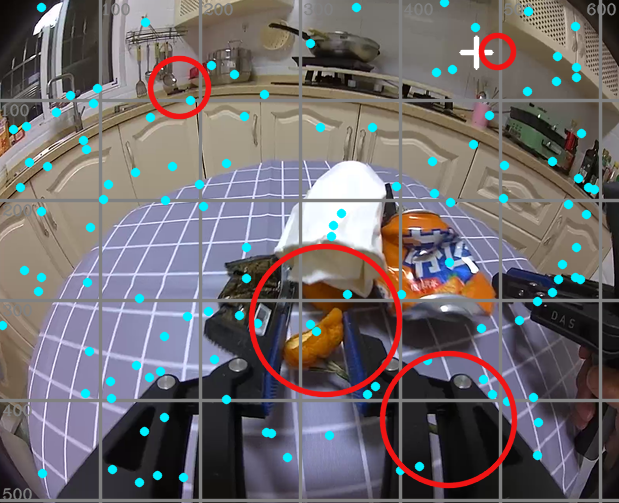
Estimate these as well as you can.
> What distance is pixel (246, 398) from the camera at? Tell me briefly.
Looks like 6.4 centimeters.
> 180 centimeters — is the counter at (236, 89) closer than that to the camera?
yes
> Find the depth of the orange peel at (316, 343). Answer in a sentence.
That's 11.1 centimeters.
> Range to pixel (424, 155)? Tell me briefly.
Roughly 68.5 centimeters from the viewpoint.
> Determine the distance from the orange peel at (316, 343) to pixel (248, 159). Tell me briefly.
~106.7 centimeters
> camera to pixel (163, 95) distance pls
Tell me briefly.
About 107.4 centimeters from the camera.
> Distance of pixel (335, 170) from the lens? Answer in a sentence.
Pixel (335, 170) sits about 17.1 centimeters away.
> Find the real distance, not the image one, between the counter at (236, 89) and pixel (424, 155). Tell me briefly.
79.5 centimeters or so.
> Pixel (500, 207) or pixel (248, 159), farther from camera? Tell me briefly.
Probably pixel (248, 159).
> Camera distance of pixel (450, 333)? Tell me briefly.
Around 14.9 centimeters.
